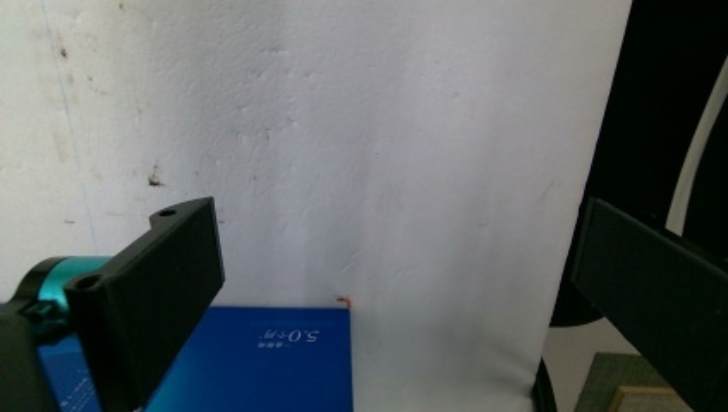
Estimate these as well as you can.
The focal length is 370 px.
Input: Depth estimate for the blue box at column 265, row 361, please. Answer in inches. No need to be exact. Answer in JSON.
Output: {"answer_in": 8}
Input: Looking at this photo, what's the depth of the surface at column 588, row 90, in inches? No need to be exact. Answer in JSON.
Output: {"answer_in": 8}
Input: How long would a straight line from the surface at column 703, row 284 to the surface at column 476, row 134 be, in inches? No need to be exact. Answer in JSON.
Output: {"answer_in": 6}
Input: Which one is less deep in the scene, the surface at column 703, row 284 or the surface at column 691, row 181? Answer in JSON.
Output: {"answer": "surface at column 703, row 284"}
